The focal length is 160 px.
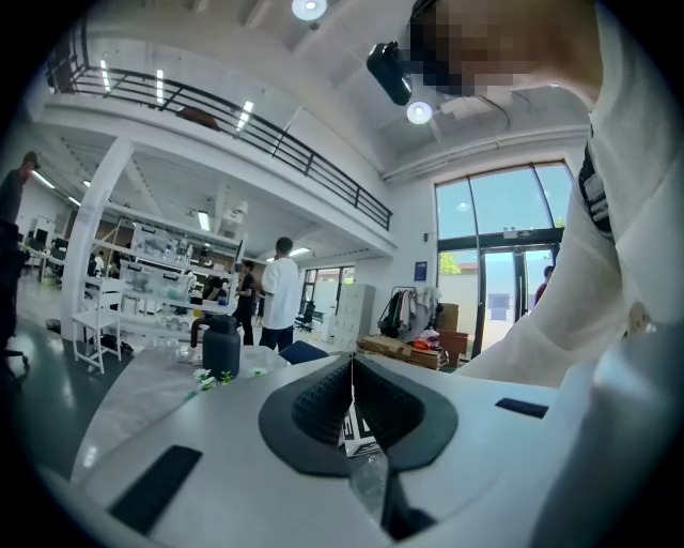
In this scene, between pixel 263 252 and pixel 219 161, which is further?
pixel 263 252

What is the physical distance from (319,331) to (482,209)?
20.352 ft

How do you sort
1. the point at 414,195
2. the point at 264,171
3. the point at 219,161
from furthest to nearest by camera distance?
the point at 414,195 > the point at 264,171 > the point at 219,161

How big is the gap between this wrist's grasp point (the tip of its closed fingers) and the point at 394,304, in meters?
3.741

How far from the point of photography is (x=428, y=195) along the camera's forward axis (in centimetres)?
404.7

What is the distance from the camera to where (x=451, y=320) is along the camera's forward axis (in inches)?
118.16

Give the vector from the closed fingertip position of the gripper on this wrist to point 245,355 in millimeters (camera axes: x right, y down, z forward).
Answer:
(-516, 361, 579)

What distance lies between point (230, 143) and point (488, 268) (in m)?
5.183

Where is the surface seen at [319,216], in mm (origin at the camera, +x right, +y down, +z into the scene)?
(-469, -1008, 2726)

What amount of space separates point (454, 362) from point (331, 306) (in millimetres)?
4005

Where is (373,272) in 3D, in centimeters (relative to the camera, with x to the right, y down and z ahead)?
(82.6, -4.8, 474.4)

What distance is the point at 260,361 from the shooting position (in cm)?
67.6

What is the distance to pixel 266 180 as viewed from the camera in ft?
6.595

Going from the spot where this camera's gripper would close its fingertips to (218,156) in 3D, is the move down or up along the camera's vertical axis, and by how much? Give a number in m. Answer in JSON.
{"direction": "up", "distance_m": 1.589}

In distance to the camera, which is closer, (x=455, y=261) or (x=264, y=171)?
(x=264, y=171)

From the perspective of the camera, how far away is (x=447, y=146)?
10.659 ft

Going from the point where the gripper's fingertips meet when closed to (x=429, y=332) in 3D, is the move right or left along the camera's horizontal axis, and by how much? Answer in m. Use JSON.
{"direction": "right", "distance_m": 1.453}

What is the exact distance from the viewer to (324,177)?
9.810 ft

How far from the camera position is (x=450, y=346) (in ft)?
8.392

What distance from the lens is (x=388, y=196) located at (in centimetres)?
482.1

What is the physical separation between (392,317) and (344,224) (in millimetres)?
2287

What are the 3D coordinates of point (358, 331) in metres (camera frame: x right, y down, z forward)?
(0.334, 1.492, 4.060)

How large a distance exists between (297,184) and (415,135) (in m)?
3.902

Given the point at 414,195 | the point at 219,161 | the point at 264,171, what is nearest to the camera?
the point at 219,161

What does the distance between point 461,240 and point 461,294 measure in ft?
4.331

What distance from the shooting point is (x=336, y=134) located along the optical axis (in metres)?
3.359
